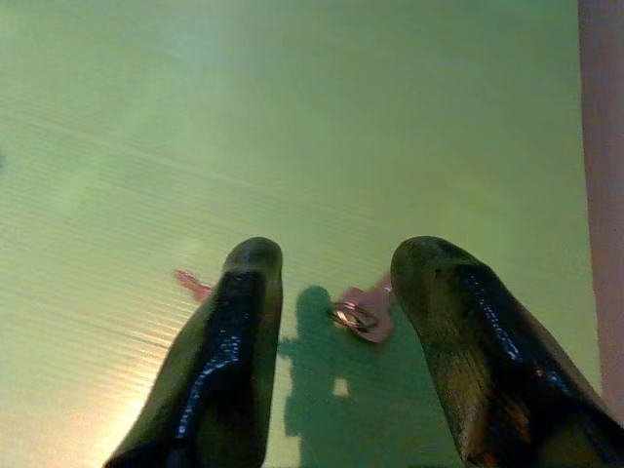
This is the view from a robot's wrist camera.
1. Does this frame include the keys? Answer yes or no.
Yes.
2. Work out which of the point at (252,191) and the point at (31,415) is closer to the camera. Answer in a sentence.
Pretty sure it's the point at (31,415).
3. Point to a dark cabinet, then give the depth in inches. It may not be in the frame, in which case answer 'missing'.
missing
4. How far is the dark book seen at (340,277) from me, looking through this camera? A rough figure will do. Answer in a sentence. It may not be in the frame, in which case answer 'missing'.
missing
